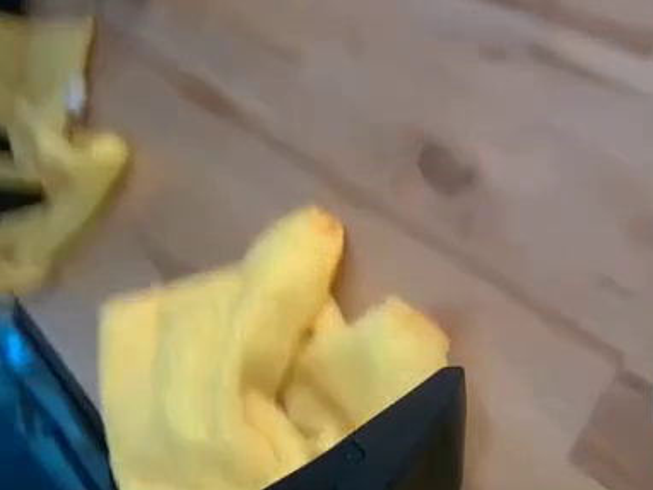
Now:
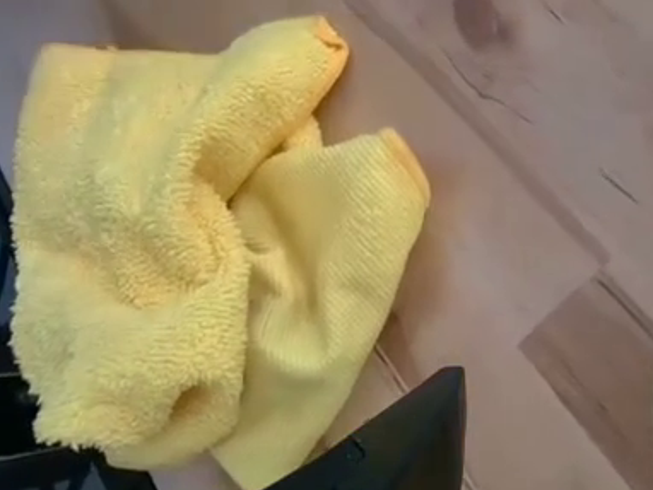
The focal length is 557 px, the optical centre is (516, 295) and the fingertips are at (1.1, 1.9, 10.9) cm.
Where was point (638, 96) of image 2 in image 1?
[605, 198]
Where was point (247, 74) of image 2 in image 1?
[265, 279]
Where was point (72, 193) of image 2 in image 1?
[152, 428]
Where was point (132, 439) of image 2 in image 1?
out of view
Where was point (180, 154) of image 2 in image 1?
[226, 369]
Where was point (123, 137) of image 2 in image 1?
[180, 367]
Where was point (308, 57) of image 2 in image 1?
[311, 247]
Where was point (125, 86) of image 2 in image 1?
[173, 320]
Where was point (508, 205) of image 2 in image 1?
[518, 331]
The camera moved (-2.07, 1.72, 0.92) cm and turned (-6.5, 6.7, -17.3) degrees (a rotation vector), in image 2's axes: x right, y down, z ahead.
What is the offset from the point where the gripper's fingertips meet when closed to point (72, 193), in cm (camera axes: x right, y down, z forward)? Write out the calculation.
In image 1: (152, 428)
Lens distortion: small
Corrected for the turn = (152, 428) rotated by (6.5, -6.7, 17.3) degrees = (40, 240)
Disparity in y = 240 − 193 = 47 px
Pixels from centre = 240 − 295 = -55 px
Depth = (focal length × move down − pixels from centre × move ahead) / disparity = (557 × 1.72 − (-55) × 0.92) / 47 = (958.04 − (-50.6)) / 47 = 1008.64 / 47 = 21.5 cm
Right of the camera ≈ -17.4 cm
Down from the camera ≈ -4.0 cm
Offset = (right, down, depth) − fingertips = (-17.4, -4.0, 21.5) − (1.1, 1.9, 10.9) = (-18.5, -5.9, 10.6) cm
Is that point where the fingertips would close? no
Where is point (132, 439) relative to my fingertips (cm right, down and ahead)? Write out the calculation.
In image 1: out of view, so can't triangulate
Estimated depth ≈ 17.5 cm
Right of the camera ≈ -12.2 cm
Down from the camera ≈ 4.6 cm
Offset = (right, down, depth) − fingertips = (-12.2, 4.6, 17.5) − (1.1, 1.9, 10.9) = (-13.3, 2.7, 6.6) cm
Is that point where the fingertips would close? no
